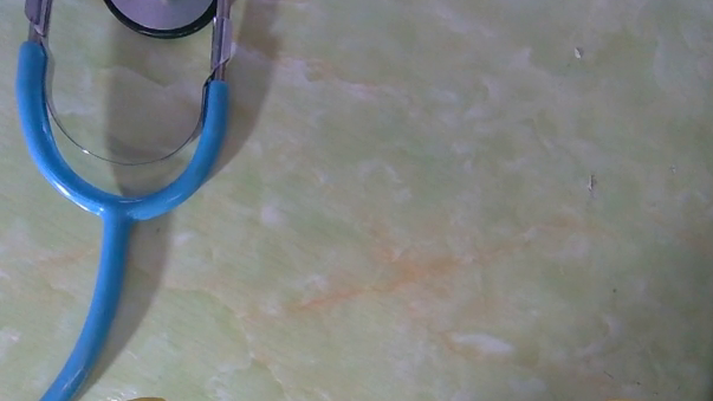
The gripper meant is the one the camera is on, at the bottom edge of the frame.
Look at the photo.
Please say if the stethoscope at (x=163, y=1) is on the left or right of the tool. That's left.
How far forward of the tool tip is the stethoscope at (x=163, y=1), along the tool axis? It's 5.0 in.
